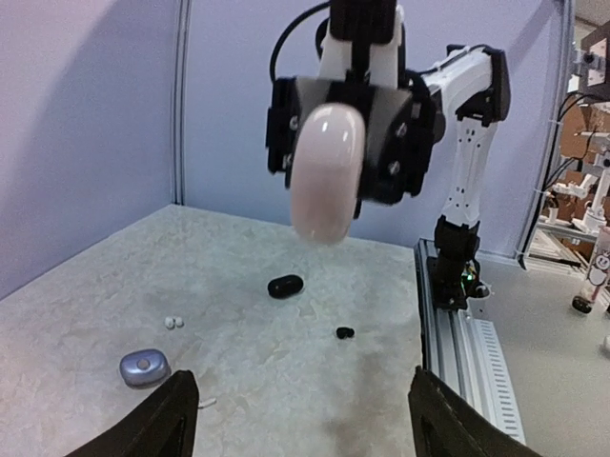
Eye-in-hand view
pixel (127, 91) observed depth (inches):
26.6
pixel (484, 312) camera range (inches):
20.9
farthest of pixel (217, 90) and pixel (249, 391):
pixel (217, 90)
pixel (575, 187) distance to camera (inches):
37.4
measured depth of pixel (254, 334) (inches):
17.8
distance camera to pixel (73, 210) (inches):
23.3
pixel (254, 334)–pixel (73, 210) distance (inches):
19.3
